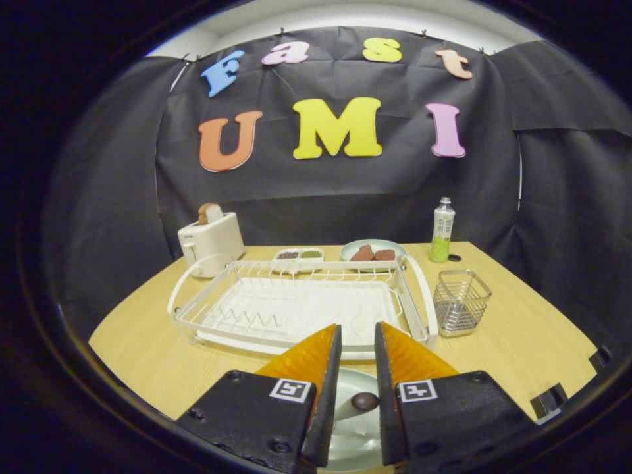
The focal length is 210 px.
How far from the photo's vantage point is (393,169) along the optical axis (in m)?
0.753

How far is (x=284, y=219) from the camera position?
2.837 feet

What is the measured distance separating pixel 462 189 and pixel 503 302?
0.636m

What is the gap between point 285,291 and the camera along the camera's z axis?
46.1 centimetres

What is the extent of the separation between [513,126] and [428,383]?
4.216 feet

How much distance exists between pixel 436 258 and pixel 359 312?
342 millimetres

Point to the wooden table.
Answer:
(526, 342)

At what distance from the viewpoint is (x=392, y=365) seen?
0.263 feet

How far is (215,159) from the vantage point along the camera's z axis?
800 mm

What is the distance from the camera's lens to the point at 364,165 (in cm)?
76.5

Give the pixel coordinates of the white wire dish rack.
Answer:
[293,307]

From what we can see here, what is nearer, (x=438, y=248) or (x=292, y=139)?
(x=438, y=248)

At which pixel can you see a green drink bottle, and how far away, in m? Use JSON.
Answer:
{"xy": [441, 231], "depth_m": 0.523}

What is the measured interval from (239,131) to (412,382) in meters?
0.988

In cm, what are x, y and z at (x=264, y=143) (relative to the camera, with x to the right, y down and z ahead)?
(-23.0, -43.5, 77.6)

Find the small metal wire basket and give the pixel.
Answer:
[461,302]

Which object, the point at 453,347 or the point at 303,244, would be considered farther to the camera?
the point at 303,244

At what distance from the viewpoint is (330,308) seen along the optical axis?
0.390 metres

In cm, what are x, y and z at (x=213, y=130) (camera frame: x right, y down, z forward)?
(-50.2, -54.3, 76.1)

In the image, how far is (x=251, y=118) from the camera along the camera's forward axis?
2.431 ft

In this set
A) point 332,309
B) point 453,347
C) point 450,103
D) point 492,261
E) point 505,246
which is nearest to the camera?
point 453,347

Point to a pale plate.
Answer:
(356, 437)

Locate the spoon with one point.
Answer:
(361,403)
